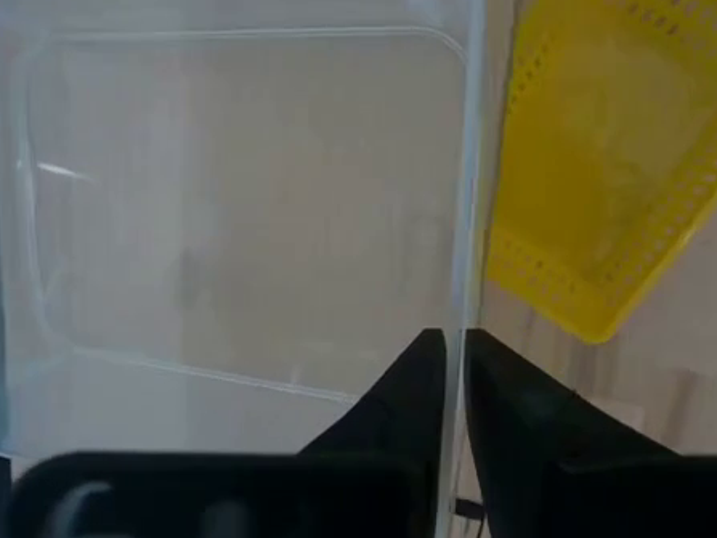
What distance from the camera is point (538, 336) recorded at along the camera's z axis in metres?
0.294

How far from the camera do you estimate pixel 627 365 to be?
279 millimetres

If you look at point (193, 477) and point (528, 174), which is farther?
point (528, 174)

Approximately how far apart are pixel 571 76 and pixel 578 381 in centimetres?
17.0

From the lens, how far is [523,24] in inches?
10.27

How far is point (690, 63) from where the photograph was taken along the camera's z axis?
238mm

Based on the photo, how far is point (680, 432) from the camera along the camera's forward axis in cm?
27.4

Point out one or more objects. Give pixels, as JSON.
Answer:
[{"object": "clear basket", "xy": [233, 198]}]

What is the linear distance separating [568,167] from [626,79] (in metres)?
0.053

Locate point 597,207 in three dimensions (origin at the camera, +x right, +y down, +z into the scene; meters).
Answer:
(0.129, -0.033, 0.269)

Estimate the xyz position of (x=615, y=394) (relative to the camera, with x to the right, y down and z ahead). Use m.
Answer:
(0.147, 0.072, 0.284)

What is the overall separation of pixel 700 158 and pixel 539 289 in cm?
10.0

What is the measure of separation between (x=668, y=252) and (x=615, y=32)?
0.387 feet

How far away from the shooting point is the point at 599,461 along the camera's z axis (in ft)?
0.177

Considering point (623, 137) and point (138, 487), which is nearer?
point (138, 487)

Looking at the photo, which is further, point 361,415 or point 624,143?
point 624,143

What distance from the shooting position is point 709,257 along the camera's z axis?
254mm

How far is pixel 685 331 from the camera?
26.4 cm
